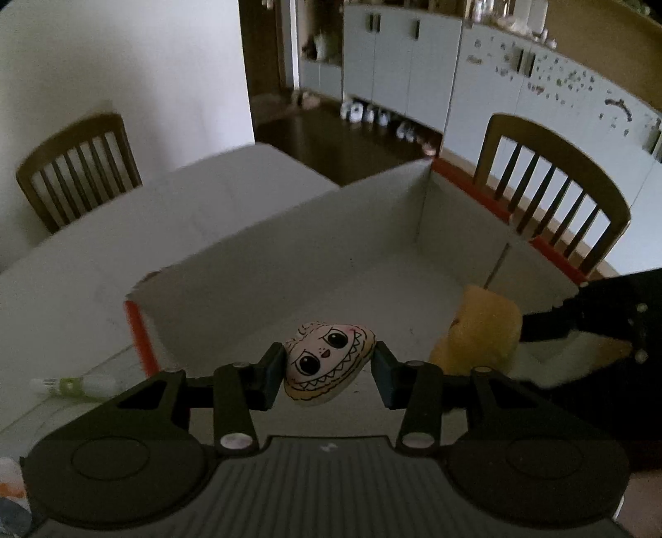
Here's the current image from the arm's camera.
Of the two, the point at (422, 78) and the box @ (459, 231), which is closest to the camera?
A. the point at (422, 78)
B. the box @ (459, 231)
B. the box @ (459, 231)

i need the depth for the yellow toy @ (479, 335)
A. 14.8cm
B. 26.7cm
A. 14.8cm

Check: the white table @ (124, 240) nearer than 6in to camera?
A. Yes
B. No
B. No

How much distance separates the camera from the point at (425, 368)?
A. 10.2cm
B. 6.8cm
A. 10.2cm

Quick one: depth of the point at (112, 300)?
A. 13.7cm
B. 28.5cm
B. 28.5cm

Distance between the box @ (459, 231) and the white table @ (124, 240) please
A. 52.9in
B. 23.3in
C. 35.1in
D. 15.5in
D. 15.5in

